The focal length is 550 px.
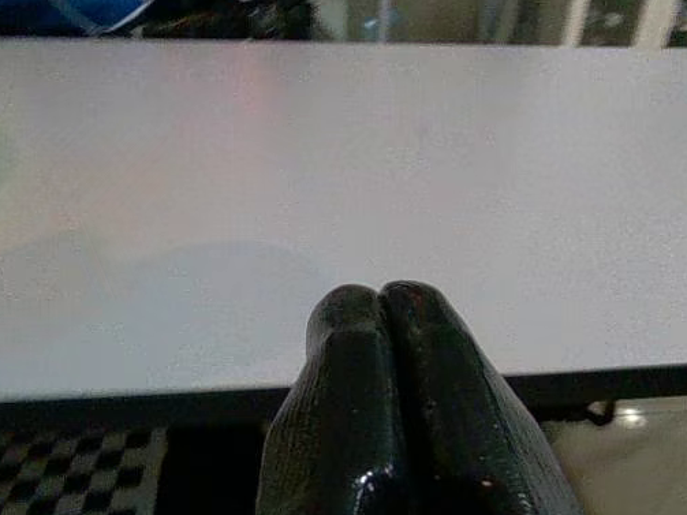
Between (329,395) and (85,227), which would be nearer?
(329,395)

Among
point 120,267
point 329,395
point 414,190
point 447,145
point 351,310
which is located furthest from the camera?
point 447,145

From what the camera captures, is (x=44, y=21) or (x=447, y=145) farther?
(x=44, y=21)

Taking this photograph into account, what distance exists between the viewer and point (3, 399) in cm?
18.4

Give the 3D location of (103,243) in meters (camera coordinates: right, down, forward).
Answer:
(-0.118, -0.007, 0.268)

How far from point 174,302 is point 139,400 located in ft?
0.166

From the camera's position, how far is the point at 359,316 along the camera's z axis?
0.270 feet

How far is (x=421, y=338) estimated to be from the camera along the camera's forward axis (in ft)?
0.248

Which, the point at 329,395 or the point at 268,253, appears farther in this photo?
the point at 268,253

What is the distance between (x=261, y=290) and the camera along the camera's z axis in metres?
0.237

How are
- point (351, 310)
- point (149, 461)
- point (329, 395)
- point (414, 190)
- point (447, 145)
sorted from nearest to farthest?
point (329, 395), point (351, 310), point (414, 190), point (447, 145), point (149, 461)

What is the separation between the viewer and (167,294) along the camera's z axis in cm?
23.4

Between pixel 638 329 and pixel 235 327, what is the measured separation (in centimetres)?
16.6

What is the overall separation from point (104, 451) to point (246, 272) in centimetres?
60.4

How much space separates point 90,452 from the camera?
72.0 cm

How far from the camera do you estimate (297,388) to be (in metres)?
0.071

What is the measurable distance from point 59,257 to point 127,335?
0.074 metres

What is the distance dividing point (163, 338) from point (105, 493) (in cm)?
56.3

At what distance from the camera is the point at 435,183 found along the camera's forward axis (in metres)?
0.338

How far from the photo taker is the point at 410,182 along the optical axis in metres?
0.338

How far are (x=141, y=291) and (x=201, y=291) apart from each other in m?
0.026

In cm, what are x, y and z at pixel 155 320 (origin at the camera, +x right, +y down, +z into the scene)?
(-7.6, 2.5, 22.0)

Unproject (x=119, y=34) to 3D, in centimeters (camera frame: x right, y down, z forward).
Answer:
(-36.9, -36.6, 90.3)
